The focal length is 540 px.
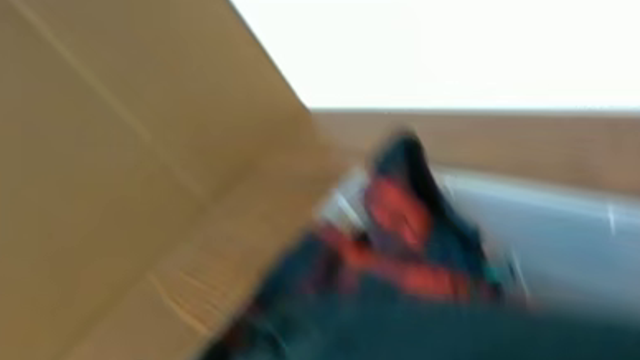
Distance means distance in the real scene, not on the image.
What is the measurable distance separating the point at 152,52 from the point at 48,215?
0.817 feet

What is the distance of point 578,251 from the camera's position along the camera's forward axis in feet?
0.748

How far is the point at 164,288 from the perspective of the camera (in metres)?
0.666

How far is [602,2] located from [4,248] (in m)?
0.659

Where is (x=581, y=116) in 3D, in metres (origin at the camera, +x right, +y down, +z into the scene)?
(0.218, -0.052, 0.469)

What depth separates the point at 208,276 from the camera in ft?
2.053

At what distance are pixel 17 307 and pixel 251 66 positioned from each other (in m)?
0.448

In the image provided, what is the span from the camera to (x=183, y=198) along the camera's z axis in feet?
2.427

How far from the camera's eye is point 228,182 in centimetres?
77.4

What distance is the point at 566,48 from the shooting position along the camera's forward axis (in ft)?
1.474

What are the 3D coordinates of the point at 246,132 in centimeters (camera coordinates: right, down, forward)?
(-10.8, -6.8, 78.3)

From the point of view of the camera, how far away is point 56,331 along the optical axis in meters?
0.659

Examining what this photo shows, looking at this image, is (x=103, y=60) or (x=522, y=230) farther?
(x=103, y=60)

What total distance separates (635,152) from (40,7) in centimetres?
63.1

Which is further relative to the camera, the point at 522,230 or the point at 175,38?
the point at 175,38

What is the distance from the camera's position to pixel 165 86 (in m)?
0.713

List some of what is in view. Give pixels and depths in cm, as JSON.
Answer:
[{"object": "check cloth", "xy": [393, 222], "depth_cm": 26.7}]

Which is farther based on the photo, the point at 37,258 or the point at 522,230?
the point at 37,258
